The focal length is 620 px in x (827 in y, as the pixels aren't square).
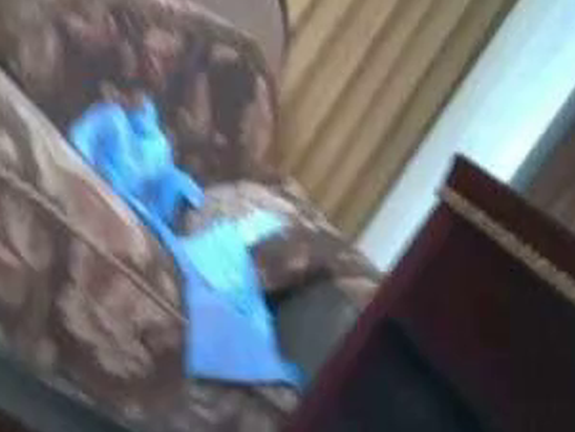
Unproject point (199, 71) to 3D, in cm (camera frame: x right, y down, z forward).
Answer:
(-23.8, -28.5, 166.0)

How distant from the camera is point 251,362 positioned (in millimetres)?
1164

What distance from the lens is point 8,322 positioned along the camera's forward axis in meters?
0.805

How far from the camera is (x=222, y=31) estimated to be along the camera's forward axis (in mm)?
1710

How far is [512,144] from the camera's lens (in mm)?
3251

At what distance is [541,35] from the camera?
3.371 m

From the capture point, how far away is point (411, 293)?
2.559ft

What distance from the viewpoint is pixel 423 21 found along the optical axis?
3.386 metres

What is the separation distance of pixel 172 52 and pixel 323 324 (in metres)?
0.639

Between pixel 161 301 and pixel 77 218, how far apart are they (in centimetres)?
18.7

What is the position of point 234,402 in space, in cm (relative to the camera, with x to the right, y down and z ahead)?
(-10.0, 25.6, 112.7)

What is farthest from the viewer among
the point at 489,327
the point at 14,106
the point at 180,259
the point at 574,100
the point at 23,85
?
the point at 574,100

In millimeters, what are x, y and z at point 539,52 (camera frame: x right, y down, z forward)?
(1194, -583, 3332)

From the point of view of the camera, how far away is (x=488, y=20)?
359.7cm

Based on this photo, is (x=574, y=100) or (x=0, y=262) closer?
(x=0, y=262)

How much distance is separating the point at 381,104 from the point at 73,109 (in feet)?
7.567

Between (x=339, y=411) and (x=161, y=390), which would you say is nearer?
(x=339, y=411)

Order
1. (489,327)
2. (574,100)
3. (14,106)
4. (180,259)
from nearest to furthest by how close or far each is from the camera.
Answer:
(489,327) → (14,106) → (180,259) → (574,100)

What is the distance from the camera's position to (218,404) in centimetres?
109.9

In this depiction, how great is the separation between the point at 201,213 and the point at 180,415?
0.522 m

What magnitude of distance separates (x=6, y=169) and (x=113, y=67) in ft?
2.317

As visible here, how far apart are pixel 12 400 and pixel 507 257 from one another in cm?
74.1

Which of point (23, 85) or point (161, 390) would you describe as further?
point (23, 85)
